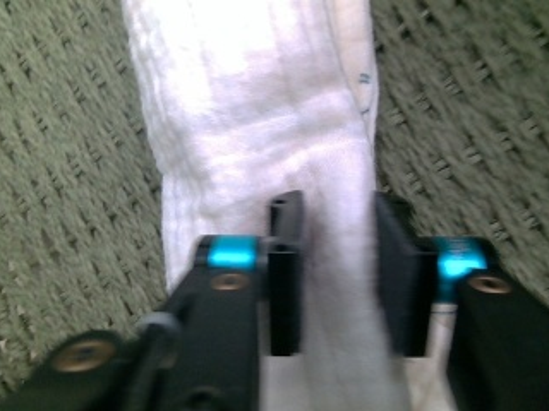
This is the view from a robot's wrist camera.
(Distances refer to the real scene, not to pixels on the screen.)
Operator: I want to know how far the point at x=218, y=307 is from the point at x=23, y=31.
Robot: Straight line: 15.5 cm.
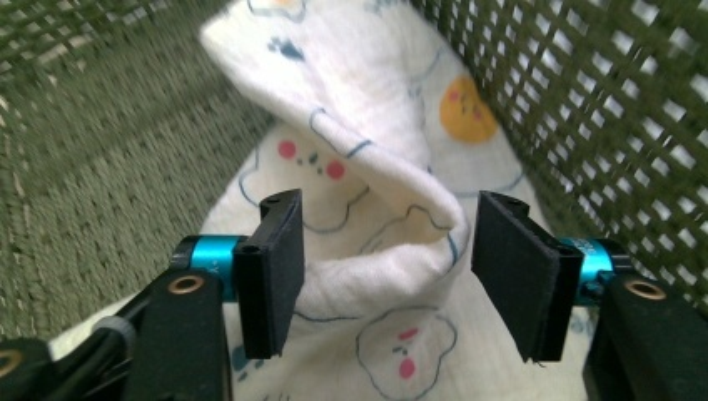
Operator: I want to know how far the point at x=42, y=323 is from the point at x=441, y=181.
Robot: Straight line: 20.4 cm.
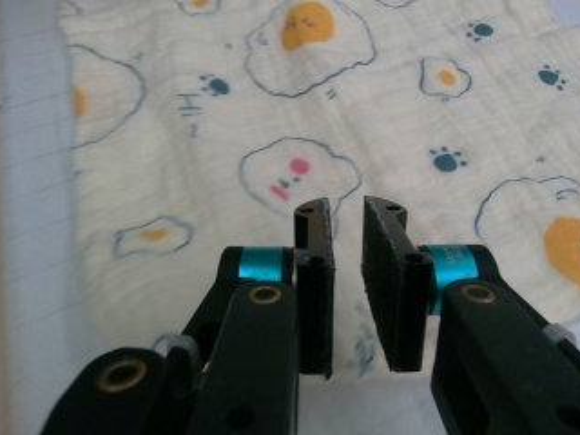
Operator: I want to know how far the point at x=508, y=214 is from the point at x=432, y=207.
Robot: Straight line: 3.1 cm.
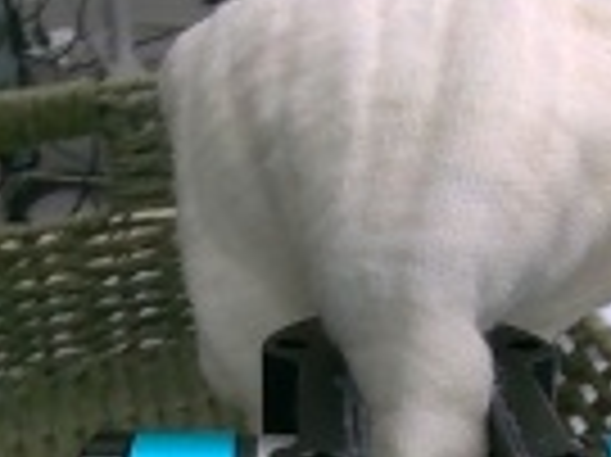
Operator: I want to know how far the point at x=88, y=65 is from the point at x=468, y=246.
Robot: Straight line: 193.8 cm.
